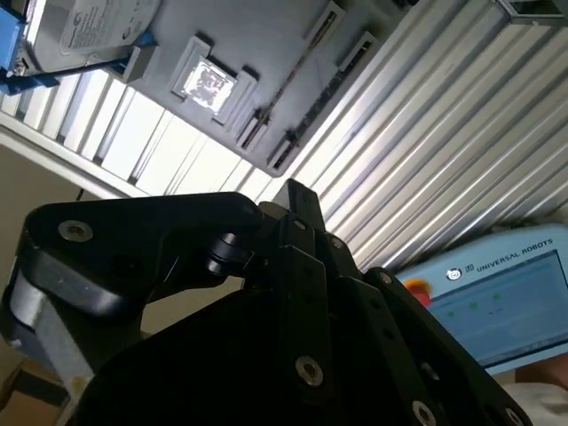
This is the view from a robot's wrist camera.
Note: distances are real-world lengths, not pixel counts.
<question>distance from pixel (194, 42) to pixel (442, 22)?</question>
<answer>21.1 centimeters.</answer>
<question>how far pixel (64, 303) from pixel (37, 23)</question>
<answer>16.7 centimeters.</answer>
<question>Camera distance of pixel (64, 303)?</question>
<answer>6.7 centimeters.</answer>
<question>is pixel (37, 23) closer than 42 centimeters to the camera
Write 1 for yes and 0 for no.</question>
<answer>1</answer>
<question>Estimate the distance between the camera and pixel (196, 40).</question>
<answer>29.1 centimeters.</answer>
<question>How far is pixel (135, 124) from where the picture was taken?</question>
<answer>34.5 centimeters.</answer>
